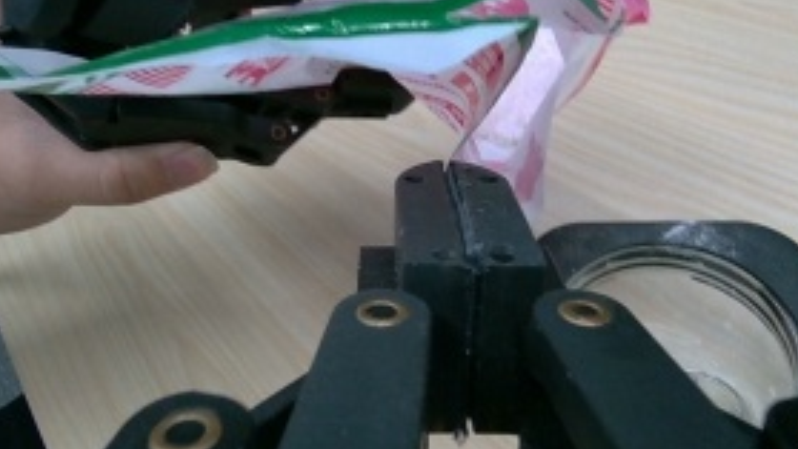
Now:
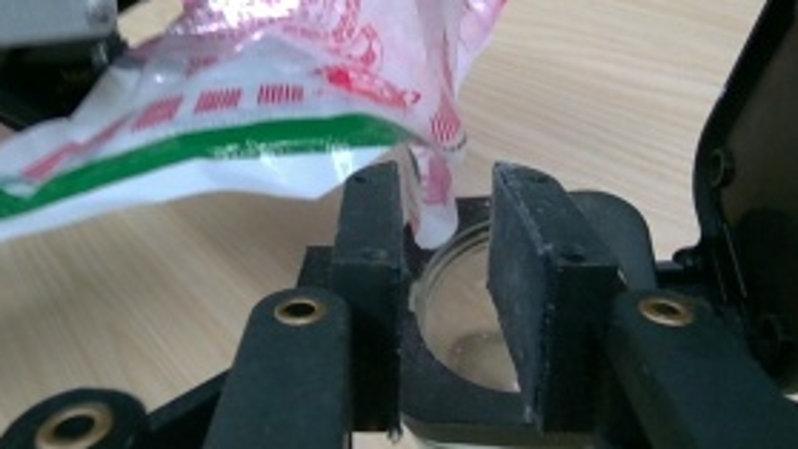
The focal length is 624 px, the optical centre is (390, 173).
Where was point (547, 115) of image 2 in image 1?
[642, 131]
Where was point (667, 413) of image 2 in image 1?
on the gripper
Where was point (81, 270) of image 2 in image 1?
[146, 274]
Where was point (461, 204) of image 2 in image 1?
[593, 230]
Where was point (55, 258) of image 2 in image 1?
[119, 260]
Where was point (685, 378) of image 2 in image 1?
on the gripper
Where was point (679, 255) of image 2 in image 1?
out of view
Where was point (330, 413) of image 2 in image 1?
on the gripper
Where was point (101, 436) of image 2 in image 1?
on the gripper
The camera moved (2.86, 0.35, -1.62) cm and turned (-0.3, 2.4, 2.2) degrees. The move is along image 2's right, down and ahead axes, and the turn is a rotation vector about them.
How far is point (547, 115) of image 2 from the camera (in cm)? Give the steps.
Same point in image 1: (642, 131)
Lens distortion: small
Corrected for the turn = (642, 131) rotated by (0.3, -2.4, -2.2) degrees = (610, 119)
Parallax in x = 610 - 547 = 63 px
Pixels from centre = 610 - 390 = 220 px
Depth = (focal length · move right - pixels from centre · move ahead) / parallax = (624 · 2.86 - 220 · (-1.62)) / 63 = (1784.64 - (-356.4)) / 63 = 2141.04 / 63 = 34.0 cm
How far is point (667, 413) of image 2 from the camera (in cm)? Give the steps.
Same point in image 1: it moves with the camera, so can't triangulate
Estimated depth ≈ 5.7 cm
